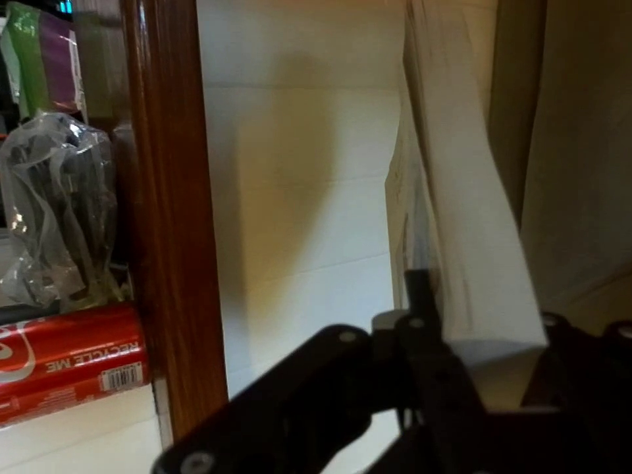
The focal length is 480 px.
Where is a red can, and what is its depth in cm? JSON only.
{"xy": [29, 367], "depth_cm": 30.8}
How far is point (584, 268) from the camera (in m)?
0.500
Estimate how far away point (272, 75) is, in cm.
39.1
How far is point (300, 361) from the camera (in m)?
0.110
